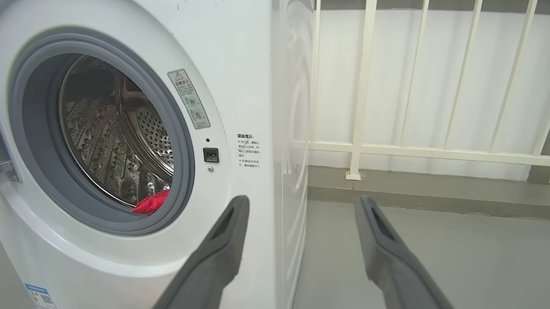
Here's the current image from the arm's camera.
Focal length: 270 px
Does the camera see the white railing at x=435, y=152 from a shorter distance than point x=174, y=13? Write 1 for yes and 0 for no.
0

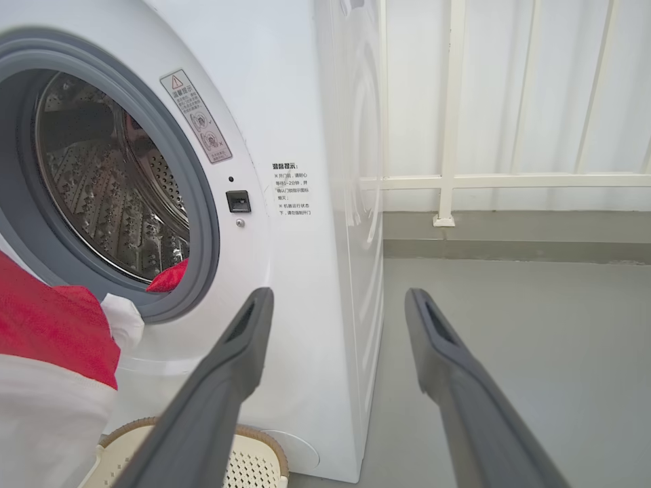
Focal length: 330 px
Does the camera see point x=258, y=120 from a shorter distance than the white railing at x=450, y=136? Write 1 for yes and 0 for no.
1

